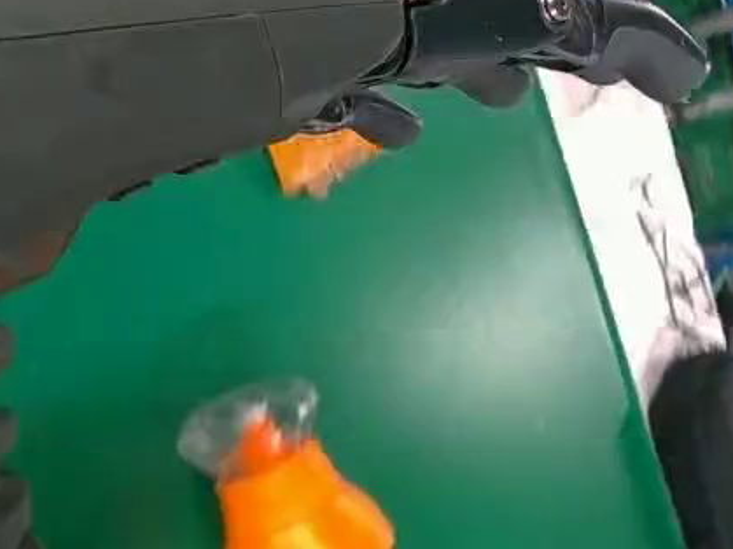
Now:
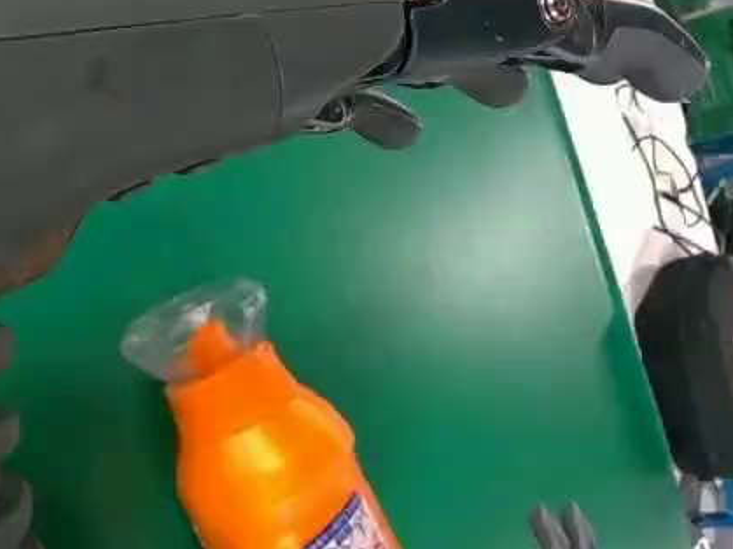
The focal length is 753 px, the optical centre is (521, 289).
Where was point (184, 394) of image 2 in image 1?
[233, 491]
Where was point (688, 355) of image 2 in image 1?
[702, 449]
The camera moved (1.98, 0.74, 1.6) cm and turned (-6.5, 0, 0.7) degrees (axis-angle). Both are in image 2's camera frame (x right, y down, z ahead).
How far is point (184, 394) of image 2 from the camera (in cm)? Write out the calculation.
Match in image 1: (233, 491)
Lens distortion: small
Without the rotation = (233, 491) rotated by (6.5, 0, -0.7) degrees = (242, 405)
Disparity in x = 242 - 184 = 58 px
Pixels from centre = 242 - 521 = -279 px
Depth = (focal length · move right - pixels from centre · move ahead) / disparity = (753 · 1.98 - (-279) · 1.6) / 58 = (1490.94 - (-446.4)) / 58 = 1937.34 / 58 = 33.4 cm
